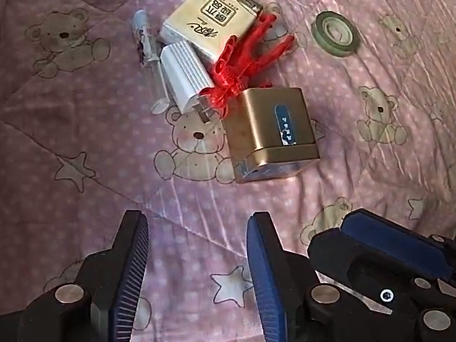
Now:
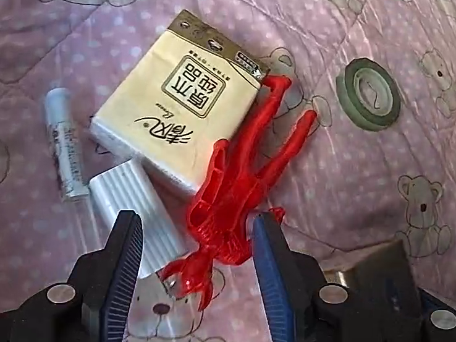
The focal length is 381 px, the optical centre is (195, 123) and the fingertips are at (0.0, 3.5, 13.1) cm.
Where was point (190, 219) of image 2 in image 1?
[215, 69]
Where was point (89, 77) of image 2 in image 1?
[157, 11]
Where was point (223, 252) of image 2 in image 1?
[232, 87]
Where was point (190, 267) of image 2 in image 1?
[214, 93]
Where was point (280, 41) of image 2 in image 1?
out of view
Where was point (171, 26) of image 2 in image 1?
out of view
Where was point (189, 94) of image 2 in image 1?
[215, 14]
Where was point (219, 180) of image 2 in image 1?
[230, 50]
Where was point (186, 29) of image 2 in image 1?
out of view
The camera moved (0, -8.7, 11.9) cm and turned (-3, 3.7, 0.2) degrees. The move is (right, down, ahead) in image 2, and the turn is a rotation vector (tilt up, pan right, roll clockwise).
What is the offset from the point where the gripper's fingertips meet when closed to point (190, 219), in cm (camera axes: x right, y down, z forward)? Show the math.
In image 1: (215, 69)
Lens distortion: small
Without the rotation = (215, 69) rotated by (3, -3.7, -0.2) degrees = (190, 49)
Disparity in y = 49 - 219 = -170 px
Pixels from centre = 49 - 123 = -74 px
Depth = (focal length · move down - pixels from centre · move ahead) / disparity = (381 · (-8.7) - (-74) · 11.9) / (-170) = (-3314.7 - (-880.6)) / (-170) = -2434.1 / (-170) = 14.3 cm
Right of the camera = (x - centre x) · depth / focal length = (190 - 195) · 14.3 / 381 = -0.2 cm
Down from the camera = (y - centre y) · depth / focal length = (219 - 123) · 14.3 / 381 = 3.6 cm
From the fingertips = (right, down, depth) - fingertips = (-0.2, 3.6, 14.3) - (0.0, 3.5, 13.1) = (-0.2, 0.1, 1.2) cm
Between the fingers? maybe
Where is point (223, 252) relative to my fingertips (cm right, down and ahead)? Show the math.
In image 1: (232, 87)
Lens distortion: small
Without the rotation = (232, 87) rotated by (3, -3.7, -0.2) degrees = (207, 67)
Disparity in y = 67 - 252 = -185 px
Pixels from centre = 67 - 123 = -56 px
Depth = (focal length · move down - pixels from centre · move ahead) / disparity = (381 · (-8.7) - (-56) · 11.9) / (-185) = (-3314.7 - (-666.4)) / (-185) = -2648.3 / (-185) = 14.3 cm
Right of the camera ≈ 1.1 cm
Down from the camera ≈ 5.0 cm
From the fingertips = (right, down, depth) - fingertips = (1.1, 5.0, 14.3) - (0.0, 3.5, 13.1) = (1.1, 1.5, 1.2) cm
Between the fingers? no
